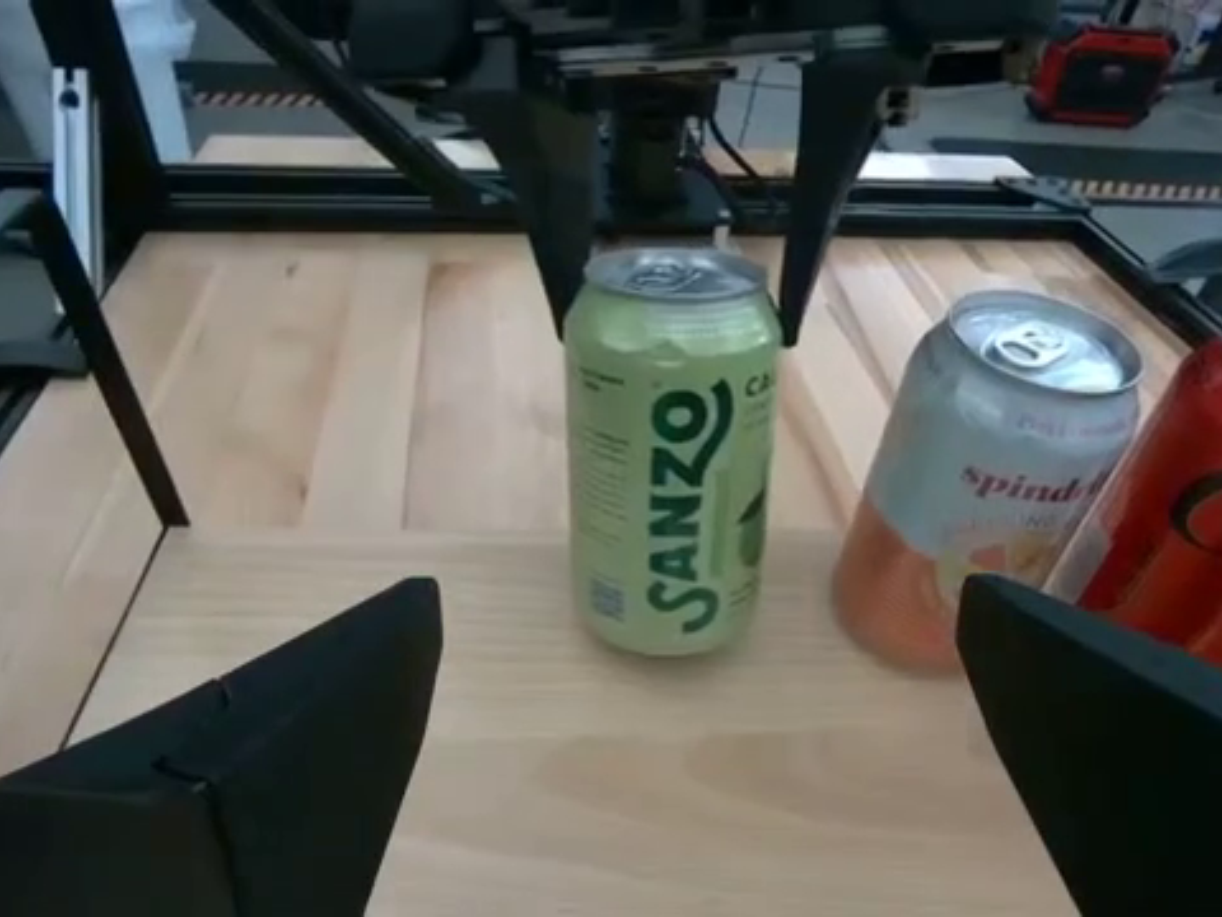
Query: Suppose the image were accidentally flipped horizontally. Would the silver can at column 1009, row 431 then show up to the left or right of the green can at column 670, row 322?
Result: left
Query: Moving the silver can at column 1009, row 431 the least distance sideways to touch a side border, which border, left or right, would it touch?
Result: right
